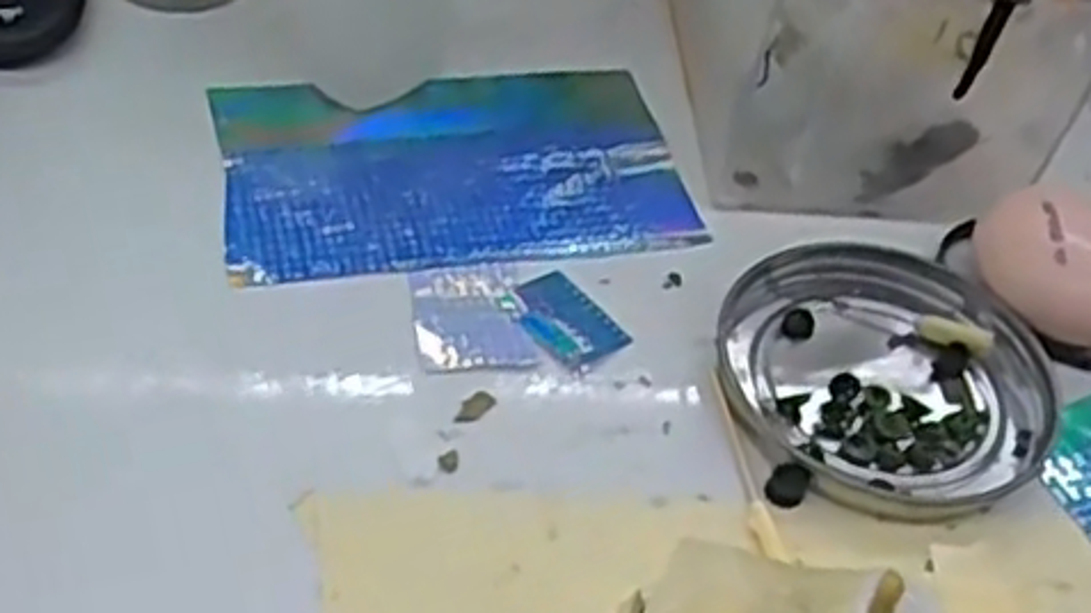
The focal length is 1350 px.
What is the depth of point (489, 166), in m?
0.36
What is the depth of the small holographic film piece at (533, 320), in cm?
32.8
